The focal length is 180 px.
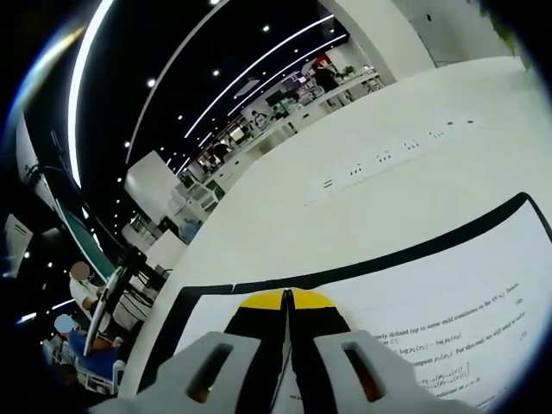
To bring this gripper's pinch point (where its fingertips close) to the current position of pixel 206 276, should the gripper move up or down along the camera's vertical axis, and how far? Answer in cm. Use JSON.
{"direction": "down", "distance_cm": 4.7}

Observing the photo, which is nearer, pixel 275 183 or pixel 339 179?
pixel 339 179

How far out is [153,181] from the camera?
3506 millimetres

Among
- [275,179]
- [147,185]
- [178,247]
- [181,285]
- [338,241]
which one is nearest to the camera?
[338,241]

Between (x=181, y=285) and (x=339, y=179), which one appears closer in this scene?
(x=339, y=179)

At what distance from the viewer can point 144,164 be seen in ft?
11.291

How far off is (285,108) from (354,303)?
5.851m

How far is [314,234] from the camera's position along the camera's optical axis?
183mm

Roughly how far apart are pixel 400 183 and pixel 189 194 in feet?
11.221

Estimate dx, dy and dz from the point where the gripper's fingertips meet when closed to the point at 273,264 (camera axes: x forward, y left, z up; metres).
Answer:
(0.062, 0.014, 0.006)

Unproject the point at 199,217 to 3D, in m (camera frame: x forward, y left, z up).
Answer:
(3.221, 1.602, -0.121)

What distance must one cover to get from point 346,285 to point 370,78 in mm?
2226

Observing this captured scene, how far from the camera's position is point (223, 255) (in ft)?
0.940

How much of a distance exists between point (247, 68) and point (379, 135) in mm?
5251

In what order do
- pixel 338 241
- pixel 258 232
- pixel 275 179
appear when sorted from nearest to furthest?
pixel 338 241, pixel 258 232, pixel 275 179

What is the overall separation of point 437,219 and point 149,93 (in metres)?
3.412

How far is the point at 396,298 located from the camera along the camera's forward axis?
0.076 meters

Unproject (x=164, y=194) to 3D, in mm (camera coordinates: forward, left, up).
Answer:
(3607, 2800, 398)

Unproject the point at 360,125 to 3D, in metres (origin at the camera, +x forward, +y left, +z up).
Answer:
(0.340, -0.168, 0.187)

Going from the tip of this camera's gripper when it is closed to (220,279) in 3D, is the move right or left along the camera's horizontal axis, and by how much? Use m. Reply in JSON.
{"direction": "left", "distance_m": 0.094}

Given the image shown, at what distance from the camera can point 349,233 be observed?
0.496ft

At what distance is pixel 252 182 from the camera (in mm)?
572

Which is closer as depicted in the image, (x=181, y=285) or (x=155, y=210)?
(x=181, y=285)

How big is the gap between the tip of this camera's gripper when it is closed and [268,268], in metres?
0.065

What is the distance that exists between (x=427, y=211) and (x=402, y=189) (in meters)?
0.040

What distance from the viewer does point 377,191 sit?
0.164 metres

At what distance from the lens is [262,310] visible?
80 mm
